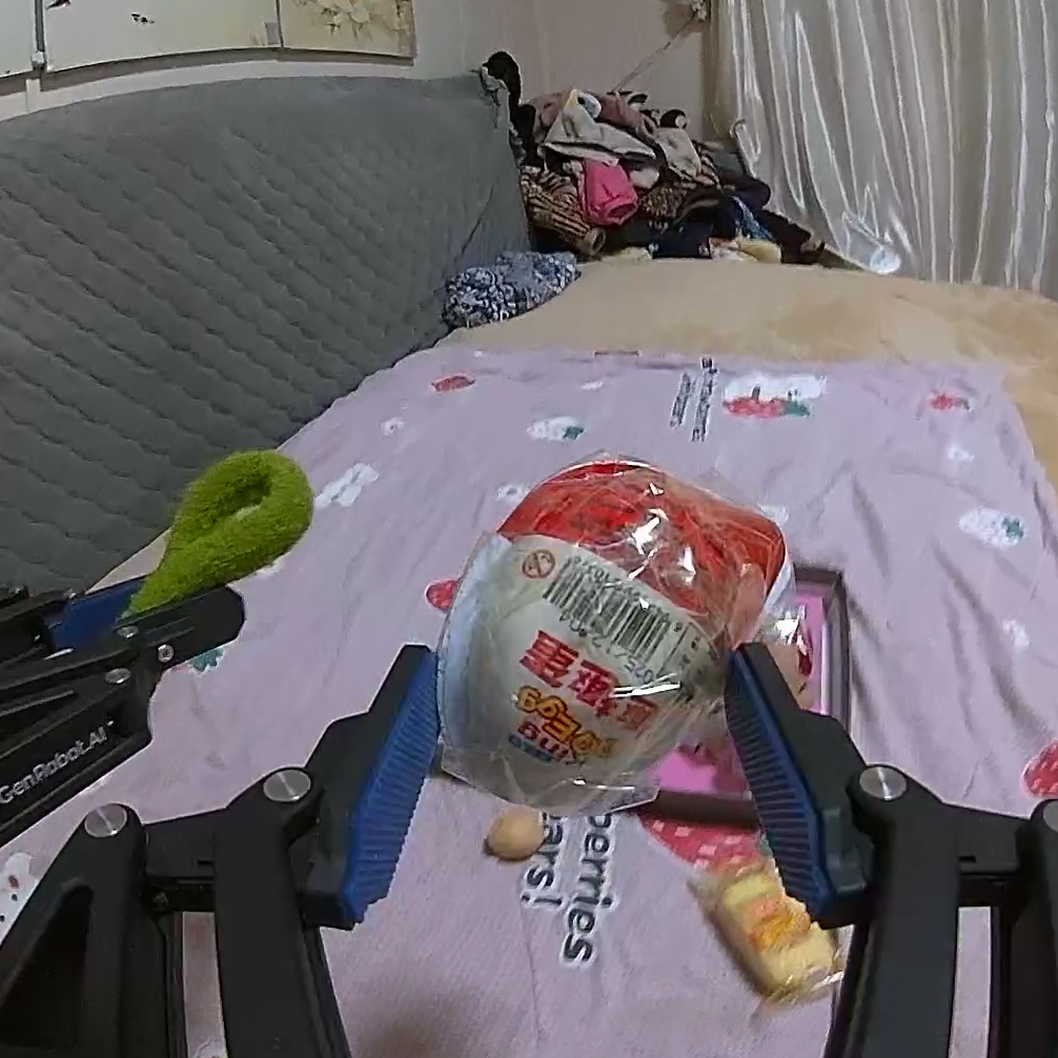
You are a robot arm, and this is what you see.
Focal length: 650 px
### With the wrapped egg-shaped toy as the goal, is the required motion of the yellow wrapped snack to the left or to the right in the image?
left

### Measured from the camera, is the yellow wrapped snack closer or farther than the wrapped egg-shaped toy?
farther

### Is the wrapped egg-shaped toy under 8.8 cm across? True or false?
true

### Assuming the wrapped egg-shaped toy stays put, should the yellow wrapped snack be carried down or up in the picture to reach it?
up

